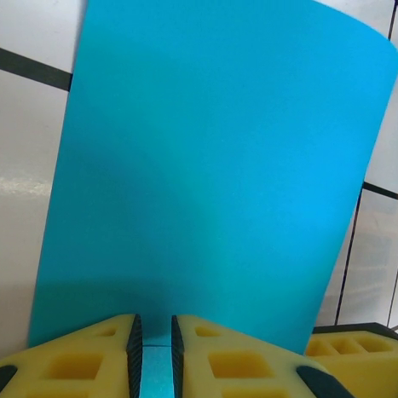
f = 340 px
Aligning the TCP with the sheet @ (220, 170) requires a shift to the right.
In the gripper's frame, the sheet @ (220, 170) sits relative to its pointing line, up or down, at 3.6 centimetres up.
For the fingertips to be even with the sheet @ (220, 170), the arm must advance 2.9 centimetres.
